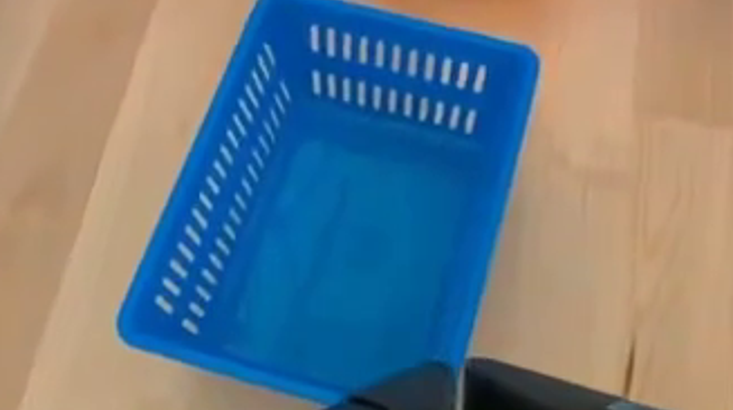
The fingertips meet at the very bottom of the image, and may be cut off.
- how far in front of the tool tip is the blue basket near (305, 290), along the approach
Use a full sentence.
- The remaining forward travel before the fingers are even with the blue basket is 190 millimetres.
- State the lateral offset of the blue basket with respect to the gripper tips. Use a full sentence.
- I need to move sideways to line up with the blue basket, and the move is 44 millimetres left.
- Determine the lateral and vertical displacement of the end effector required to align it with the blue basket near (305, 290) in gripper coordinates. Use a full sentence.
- To line the gripper up with the blue basket near (305, 290) in its own frame, it should move 44 millimetres left and 55 millimetres down.
